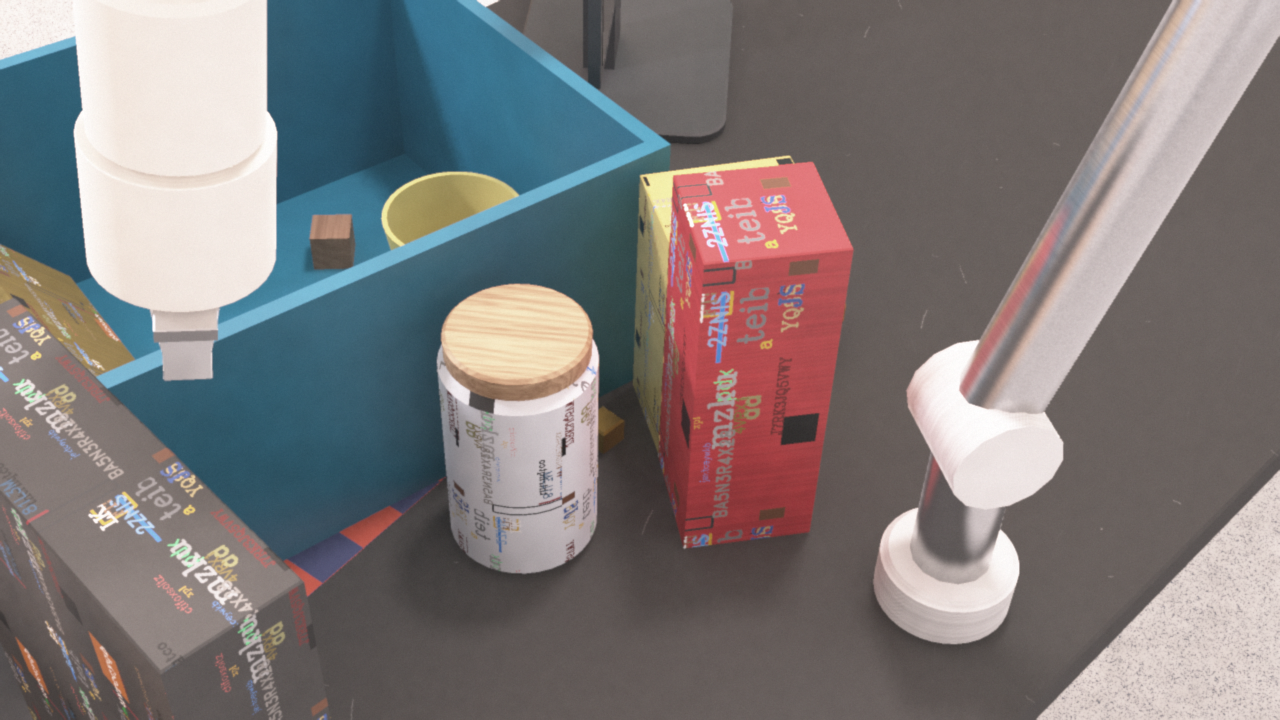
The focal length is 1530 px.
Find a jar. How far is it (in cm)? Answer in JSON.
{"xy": [520, 426], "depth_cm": 76.1}
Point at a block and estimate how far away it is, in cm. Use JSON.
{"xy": [332, 241], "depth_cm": 101.4}
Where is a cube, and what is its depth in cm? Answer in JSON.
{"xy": [609, 430], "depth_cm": 90.5}
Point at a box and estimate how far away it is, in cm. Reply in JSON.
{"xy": [749, 349], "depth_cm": 76.5}
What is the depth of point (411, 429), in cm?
85.4
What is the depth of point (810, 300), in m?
0.75
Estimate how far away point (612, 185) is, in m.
0.84
